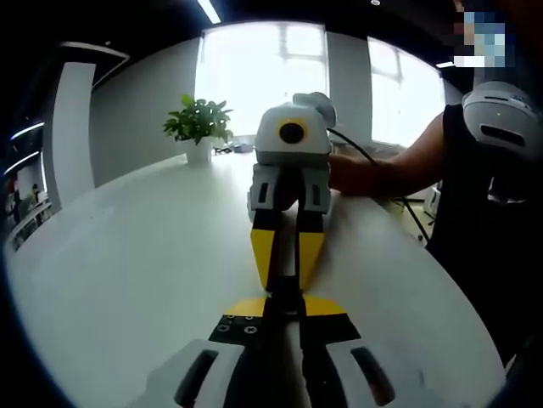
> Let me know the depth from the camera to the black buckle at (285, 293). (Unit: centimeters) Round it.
13 centimeters
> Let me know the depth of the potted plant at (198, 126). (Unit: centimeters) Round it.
68 centimeters
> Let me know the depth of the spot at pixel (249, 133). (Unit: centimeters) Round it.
206 centimeters
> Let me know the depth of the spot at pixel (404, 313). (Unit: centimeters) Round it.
11 centimeters
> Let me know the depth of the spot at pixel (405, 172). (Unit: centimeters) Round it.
30 centimeters
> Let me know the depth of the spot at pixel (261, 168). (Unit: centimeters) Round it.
19 centimeters
